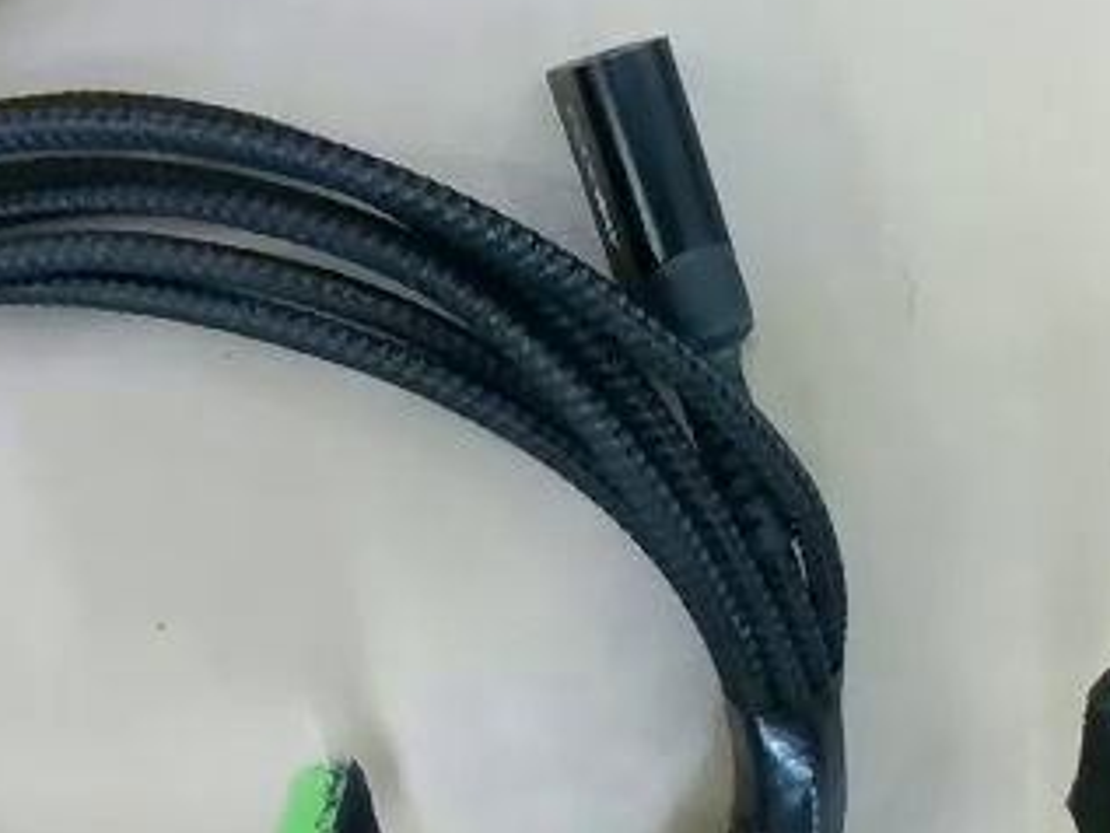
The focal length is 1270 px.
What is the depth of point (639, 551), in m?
0.149
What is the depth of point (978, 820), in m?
0.161
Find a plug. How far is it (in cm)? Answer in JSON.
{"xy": [621, 99], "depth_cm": 12.2}
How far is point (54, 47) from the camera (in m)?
0.130
